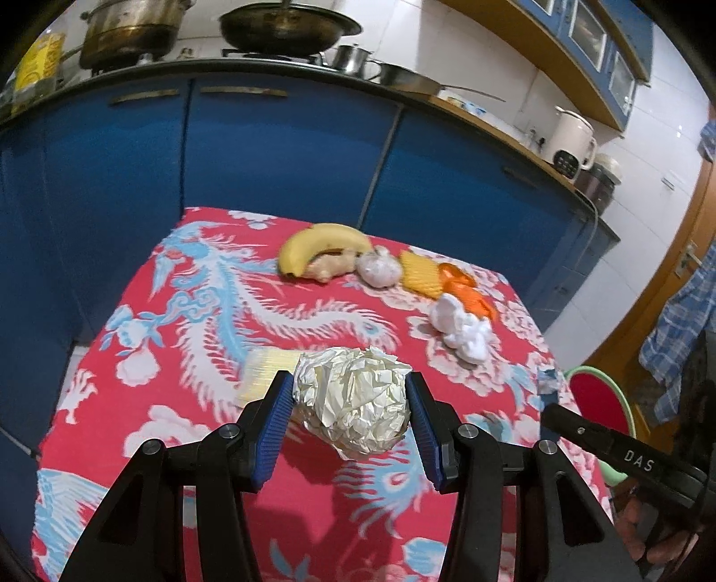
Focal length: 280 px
### From the camera, how far is the point at <430, 117>, in m?
0.435 m

### Relative to the camera, is the point at <521, 228> farther off than the point at <280, 492>? Yes or no?
yes

### Quick sanity check: the point at <566, 433> more than 0.07 m out from the camera? Yes or no?
yes

